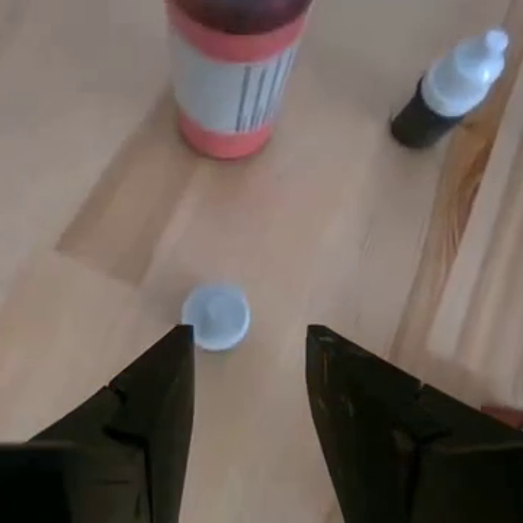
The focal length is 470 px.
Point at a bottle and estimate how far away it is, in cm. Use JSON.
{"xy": [455, 84], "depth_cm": 13.2}
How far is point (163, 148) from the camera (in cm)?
16.3
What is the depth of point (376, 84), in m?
0.170
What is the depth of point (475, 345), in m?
0.153
